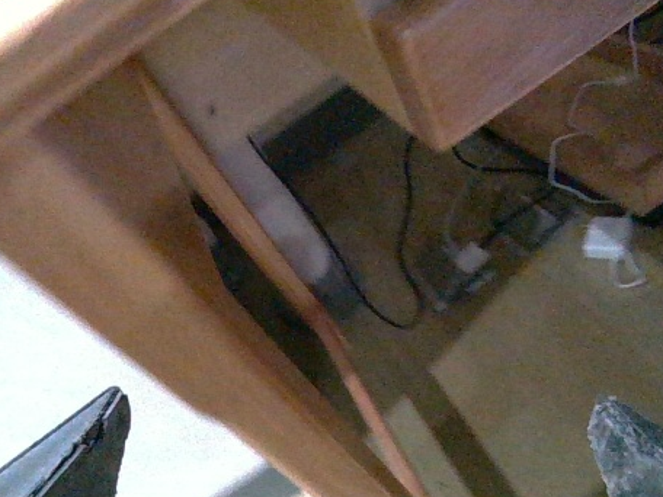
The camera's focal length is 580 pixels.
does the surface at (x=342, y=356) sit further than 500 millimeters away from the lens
yes
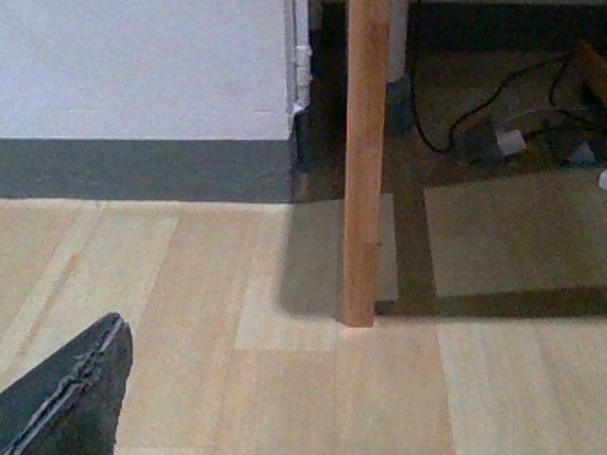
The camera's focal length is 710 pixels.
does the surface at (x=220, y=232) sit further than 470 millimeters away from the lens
yes
